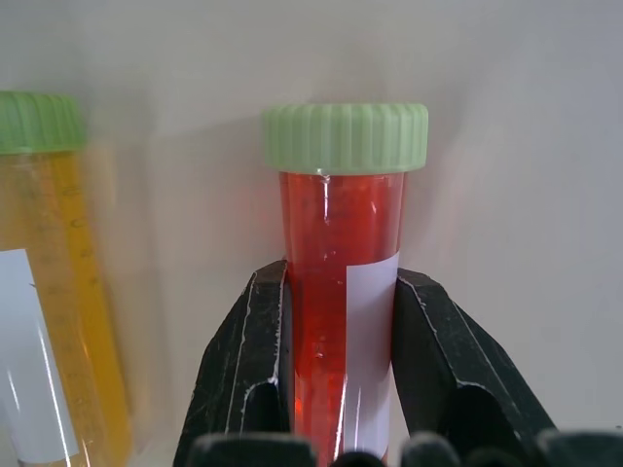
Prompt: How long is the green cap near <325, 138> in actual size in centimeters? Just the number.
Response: 3.4

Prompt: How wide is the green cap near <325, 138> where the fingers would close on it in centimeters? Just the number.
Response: 1.3

